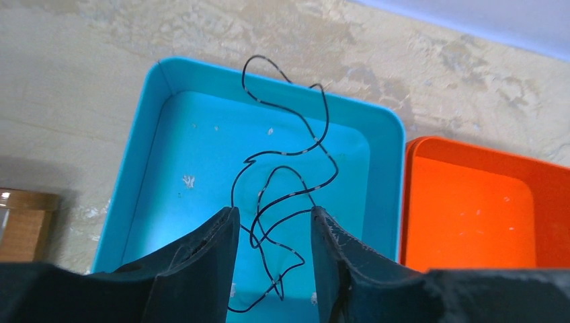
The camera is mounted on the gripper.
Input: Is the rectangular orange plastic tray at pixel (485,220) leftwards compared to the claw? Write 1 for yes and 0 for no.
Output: 0
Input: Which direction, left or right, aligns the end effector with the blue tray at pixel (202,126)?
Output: The blue tray at pixel (202,126)? left.
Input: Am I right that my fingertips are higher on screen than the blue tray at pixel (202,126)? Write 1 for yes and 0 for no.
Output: 0.
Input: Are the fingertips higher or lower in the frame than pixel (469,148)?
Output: The fingertips are lower in the frame.
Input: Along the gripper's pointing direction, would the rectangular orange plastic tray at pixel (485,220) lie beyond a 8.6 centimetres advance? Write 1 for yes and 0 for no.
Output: 0
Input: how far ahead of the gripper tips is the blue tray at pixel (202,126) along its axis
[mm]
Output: I'd say 101 millimetres.
